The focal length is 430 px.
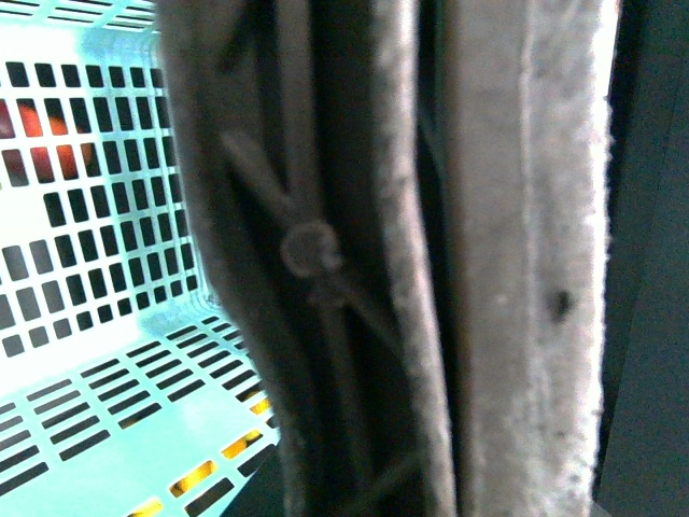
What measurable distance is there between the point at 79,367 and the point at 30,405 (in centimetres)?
3.5

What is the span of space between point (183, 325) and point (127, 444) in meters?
0.115

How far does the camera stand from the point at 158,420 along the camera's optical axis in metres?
0.236

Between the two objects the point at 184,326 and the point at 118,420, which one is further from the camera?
the point at 184,326

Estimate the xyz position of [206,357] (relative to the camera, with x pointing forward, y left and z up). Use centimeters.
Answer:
(28.8, 9.3, -6.2)

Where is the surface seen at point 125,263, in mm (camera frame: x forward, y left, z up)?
(303, 155, 1)

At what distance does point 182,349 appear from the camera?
11.70 inches

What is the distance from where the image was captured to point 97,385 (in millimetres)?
266

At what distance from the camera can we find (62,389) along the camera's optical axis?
0.263 m

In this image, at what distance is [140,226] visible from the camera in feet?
1.003

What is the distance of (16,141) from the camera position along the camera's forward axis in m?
0.244

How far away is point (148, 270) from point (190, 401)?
0.374 ft

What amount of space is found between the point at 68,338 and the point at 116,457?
4.44 inches

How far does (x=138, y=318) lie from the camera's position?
0.314 m

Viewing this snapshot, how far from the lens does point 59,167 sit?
0.262 meters

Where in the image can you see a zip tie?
(310, 249)
